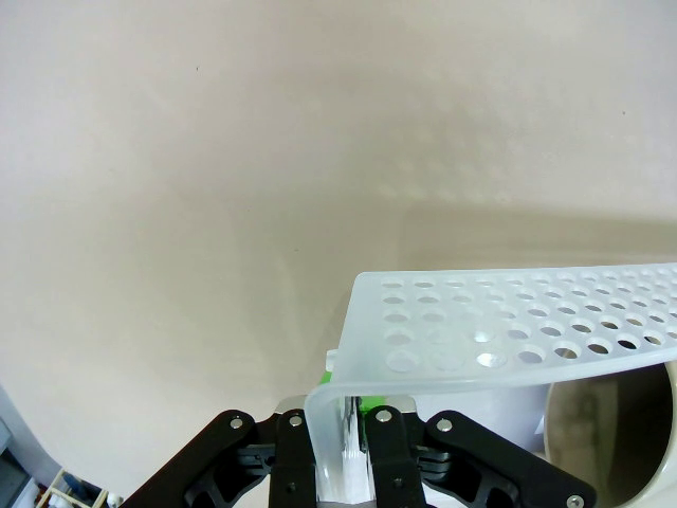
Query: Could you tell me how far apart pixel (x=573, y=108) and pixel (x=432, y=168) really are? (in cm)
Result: 7 centimetres
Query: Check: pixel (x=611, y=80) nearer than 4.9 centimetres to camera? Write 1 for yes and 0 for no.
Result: 0
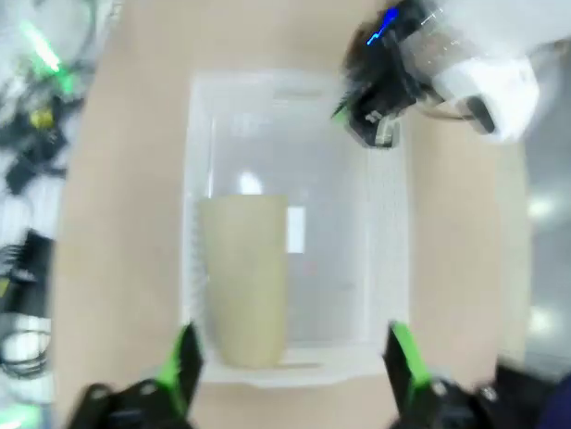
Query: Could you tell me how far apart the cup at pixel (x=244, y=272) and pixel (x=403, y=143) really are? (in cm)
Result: 27 centimetres
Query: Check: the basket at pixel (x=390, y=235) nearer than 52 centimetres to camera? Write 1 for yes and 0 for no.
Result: 1
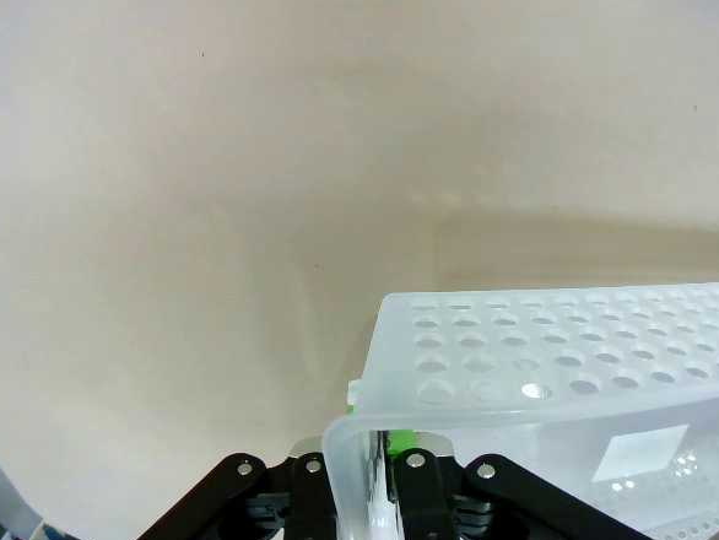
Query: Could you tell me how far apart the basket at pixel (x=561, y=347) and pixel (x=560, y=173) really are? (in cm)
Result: 7 centimetres
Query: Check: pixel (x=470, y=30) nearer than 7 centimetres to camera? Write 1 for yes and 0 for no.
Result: 0
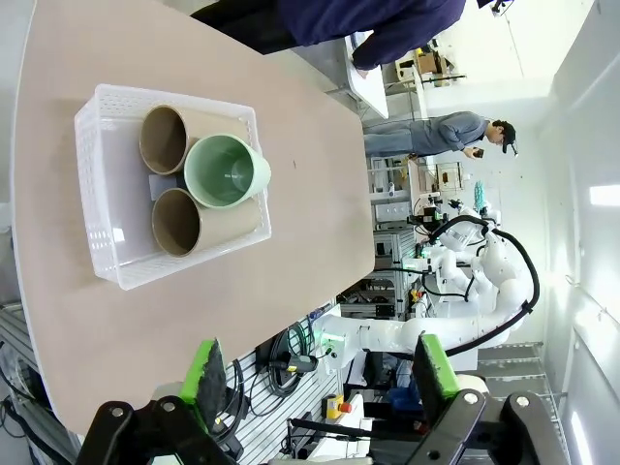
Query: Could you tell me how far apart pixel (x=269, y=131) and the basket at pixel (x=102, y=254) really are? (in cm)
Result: 46 centimetres
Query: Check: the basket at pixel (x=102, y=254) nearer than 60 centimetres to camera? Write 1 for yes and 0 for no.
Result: 1
